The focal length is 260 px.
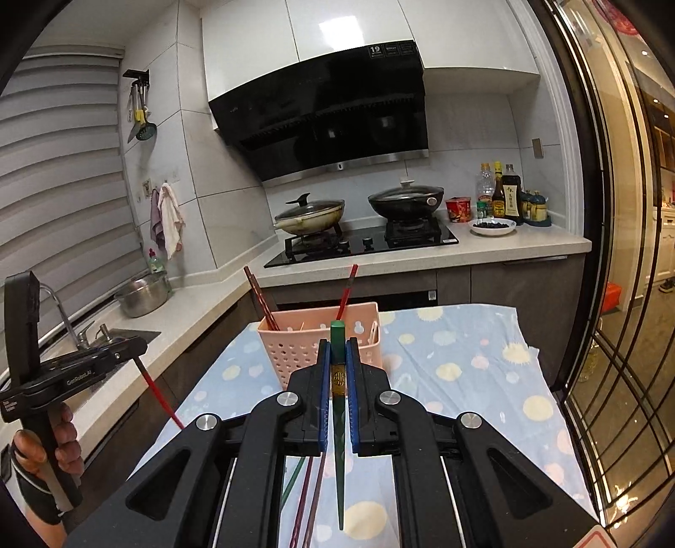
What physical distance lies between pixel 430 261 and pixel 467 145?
79.7cm

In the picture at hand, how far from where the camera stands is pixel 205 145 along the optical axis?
0.905 meters

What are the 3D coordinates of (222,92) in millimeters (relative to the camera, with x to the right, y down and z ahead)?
(-514, -846, 838)

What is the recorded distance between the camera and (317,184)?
1.341m

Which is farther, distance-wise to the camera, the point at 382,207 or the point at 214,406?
the point at 382,207

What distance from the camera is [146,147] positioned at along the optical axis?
820 mm

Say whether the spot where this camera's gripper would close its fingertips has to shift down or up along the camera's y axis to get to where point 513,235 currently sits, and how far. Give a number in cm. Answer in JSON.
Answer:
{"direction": "up", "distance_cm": 21.6}

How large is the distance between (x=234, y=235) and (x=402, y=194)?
2.468 ft

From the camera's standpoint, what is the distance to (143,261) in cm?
104.8

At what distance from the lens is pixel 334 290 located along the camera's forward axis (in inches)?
35.92

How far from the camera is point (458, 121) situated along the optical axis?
1.051 m

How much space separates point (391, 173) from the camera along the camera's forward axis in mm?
1243

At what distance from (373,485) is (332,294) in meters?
0.705

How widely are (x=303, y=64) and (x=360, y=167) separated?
628mm

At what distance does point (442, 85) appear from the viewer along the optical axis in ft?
2.841

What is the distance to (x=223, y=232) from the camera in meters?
1.042

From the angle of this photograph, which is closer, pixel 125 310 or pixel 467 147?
pixel 125 310

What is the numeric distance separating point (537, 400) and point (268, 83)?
126.0 centimetres

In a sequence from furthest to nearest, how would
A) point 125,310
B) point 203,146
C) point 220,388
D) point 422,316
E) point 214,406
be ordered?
point 203,146 > point 125,310 > point 422,316 > point 220,388 > point 214,406

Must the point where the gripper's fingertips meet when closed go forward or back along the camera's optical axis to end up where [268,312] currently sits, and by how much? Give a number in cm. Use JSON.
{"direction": "forward", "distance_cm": 30.5}

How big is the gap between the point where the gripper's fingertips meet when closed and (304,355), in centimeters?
27.6

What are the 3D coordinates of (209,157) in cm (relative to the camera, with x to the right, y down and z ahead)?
(-56.2, -54.6, 93.4)

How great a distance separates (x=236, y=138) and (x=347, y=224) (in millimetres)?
730

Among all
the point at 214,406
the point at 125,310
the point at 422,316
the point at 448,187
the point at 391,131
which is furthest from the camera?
the point at 448,187

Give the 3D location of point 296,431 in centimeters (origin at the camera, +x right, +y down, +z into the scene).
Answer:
(-1.2, 4.2, 6.5)

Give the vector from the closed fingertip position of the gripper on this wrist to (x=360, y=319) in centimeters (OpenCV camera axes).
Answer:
(3.3, 2.2, 29.3)
